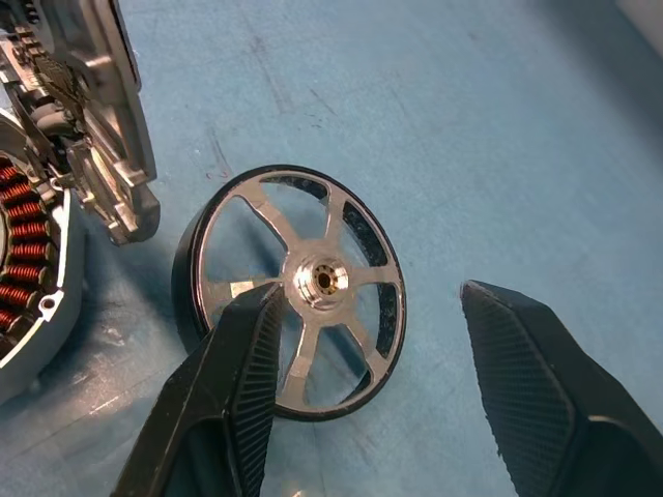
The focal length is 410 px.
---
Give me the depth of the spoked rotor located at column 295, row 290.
around 13.3 cm
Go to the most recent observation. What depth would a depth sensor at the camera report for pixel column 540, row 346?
around 7.0 cm
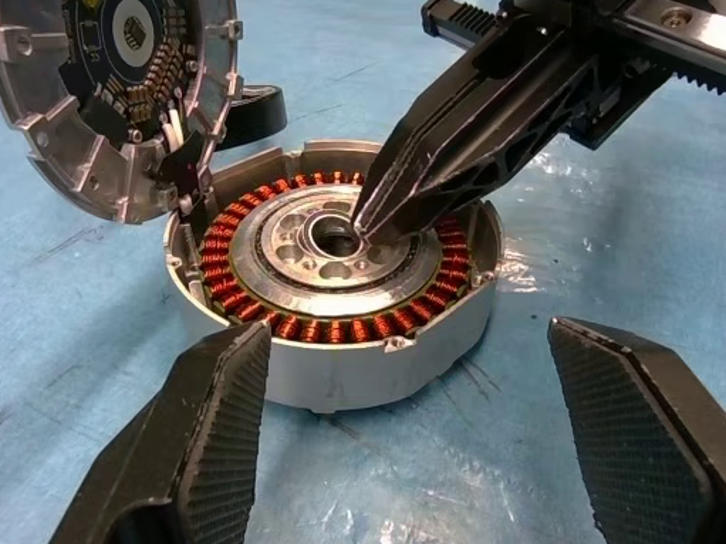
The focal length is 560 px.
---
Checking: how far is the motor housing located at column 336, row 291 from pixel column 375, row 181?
around 3.2 cm
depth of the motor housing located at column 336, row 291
around 15.0 cm
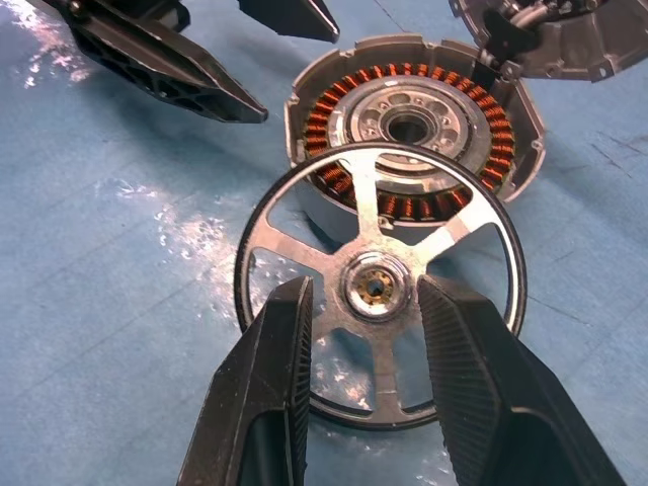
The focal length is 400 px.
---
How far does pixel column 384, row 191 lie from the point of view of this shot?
around 13.7 cm
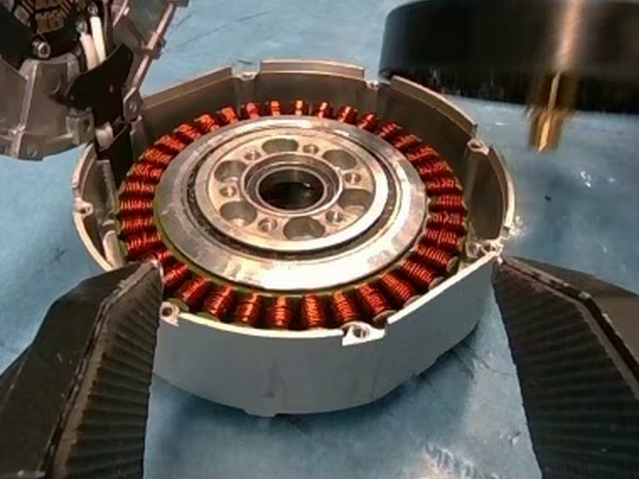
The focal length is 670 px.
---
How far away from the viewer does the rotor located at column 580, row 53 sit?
around 13.5 cm
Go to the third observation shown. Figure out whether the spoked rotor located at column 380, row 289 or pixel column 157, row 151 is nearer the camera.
the spoked rotor located at column 380, row 289
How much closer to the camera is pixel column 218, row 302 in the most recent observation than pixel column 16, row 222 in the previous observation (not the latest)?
3.9 cm
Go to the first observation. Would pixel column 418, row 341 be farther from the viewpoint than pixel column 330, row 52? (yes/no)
no
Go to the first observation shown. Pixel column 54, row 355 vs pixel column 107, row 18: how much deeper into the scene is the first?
around 4.5 cm
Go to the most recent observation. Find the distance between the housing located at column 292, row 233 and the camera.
around 13.9 cm
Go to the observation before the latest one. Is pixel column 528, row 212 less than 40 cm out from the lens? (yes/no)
yes
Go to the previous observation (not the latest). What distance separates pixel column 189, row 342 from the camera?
around 14.2 cm
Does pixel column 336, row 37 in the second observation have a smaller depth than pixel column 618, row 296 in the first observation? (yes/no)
no
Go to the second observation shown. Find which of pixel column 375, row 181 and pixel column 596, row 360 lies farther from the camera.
pixel column 375, row 181
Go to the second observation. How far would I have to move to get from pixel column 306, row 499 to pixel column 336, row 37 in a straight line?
around 31.9 cm
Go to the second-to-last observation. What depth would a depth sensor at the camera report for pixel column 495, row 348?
around 6.6 cm
